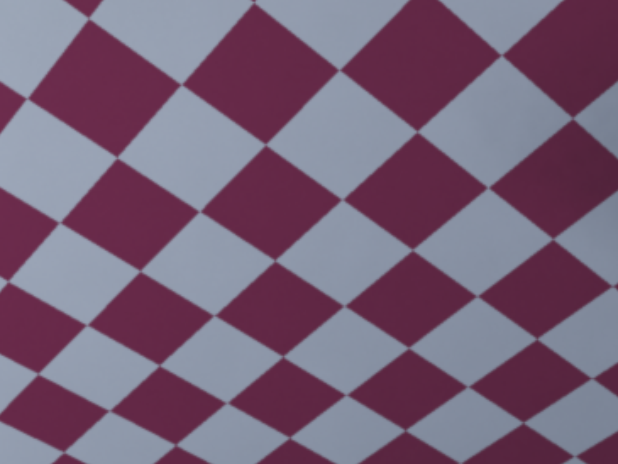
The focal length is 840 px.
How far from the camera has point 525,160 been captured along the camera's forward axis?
251 millimetres

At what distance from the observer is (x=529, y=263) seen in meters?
0.275

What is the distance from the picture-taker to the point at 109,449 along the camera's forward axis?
315mm

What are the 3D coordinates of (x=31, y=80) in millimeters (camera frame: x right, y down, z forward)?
(-75, -41, 221)

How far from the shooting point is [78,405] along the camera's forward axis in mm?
299

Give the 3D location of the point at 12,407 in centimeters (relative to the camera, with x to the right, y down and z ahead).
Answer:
(-10.7, 6.3, 29.7)

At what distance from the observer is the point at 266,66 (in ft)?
0.738

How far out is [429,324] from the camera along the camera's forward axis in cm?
28.8

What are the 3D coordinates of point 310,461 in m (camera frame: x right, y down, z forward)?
(0.000, 0.087, 0.327)

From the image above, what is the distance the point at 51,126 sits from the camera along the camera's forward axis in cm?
23.0

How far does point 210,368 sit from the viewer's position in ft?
0.960

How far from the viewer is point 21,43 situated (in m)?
0.214
